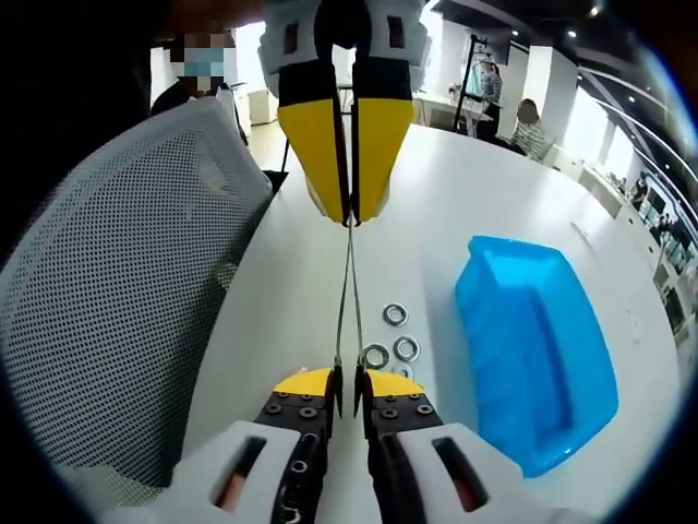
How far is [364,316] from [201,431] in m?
0.147

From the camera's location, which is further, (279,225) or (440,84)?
(440,84)

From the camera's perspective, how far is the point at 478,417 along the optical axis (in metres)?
0.113

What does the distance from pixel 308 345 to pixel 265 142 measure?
3.166 metres

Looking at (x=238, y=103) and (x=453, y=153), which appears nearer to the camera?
(x=453, y=153)

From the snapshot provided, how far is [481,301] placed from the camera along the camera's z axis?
13.8 centimetres

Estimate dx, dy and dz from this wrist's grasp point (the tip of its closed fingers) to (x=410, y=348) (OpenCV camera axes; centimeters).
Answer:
(3.7, -0.4, 2.5)

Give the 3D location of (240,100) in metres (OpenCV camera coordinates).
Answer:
(-1.562, -2.330, 2.339)

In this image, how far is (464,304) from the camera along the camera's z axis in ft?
0.537

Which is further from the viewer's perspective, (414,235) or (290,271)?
(414,235)

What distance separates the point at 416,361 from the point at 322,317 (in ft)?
0.245

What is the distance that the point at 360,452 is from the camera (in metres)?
0.102

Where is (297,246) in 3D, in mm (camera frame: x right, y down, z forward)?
(-52, -20, 214)

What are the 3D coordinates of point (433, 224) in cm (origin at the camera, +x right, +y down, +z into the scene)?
(9.4, -4.9, 25.0)

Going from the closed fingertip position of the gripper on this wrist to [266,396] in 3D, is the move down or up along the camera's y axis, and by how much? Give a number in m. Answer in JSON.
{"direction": "down", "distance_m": 0.020}

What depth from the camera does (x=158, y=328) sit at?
0.129 meters

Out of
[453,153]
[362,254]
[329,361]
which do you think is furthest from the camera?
[453,153]

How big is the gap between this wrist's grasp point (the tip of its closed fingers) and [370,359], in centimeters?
2.1

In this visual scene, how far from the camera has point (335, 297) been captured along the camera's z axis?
0.583 ft

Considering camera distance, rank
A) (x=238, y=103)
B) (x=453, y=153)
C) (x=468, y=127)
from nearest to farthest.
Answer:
(x=453, y=153) < (x=468, y=127) < (x=238, y=103)

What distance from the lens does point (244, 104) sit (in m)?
2.497

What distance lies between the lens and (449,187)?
32.2cm

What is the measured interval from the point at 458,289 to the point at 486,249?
0.135ft

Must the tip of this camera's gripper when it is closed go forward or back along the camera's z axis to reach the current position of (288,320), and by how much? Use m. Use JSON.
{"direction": "forward", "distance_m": 0.036}

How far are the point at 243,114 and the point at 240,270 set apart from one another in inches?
139.40

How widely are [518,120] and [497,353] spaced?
2.404 meters

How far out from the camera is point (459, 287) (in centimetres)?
17.5
